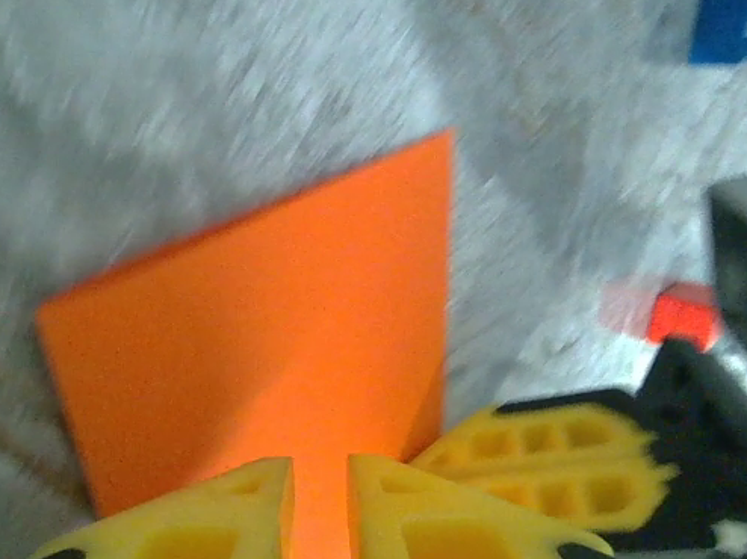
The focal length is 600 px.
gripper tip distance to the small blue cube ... 272 millimetres
